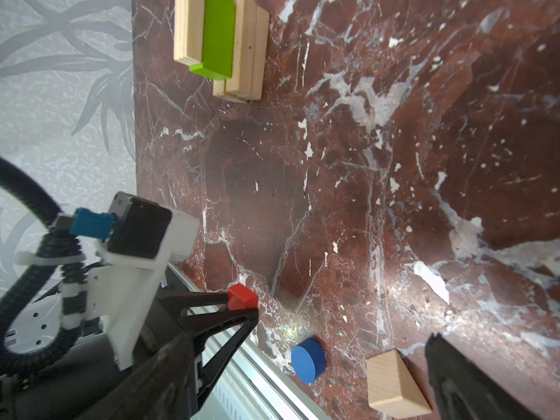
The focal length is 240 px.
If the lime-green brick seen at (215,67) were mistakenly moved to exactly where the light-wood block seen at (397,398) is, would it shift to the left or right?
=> Right.
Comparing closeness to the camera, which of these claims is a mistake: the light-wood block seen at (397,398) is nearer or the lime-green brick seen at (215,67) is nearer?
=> The lime-green brick is nearer.
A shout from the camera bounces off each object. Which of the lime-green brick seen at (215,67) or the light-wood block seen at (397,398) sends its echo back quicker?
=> The light-wood block.
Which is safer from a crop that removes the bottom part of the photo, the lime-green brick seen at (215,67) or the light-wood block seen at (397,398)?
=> The lime-green brick.
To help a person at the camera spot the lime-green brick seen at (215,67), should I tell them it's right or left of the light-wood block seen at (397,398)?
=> Left.
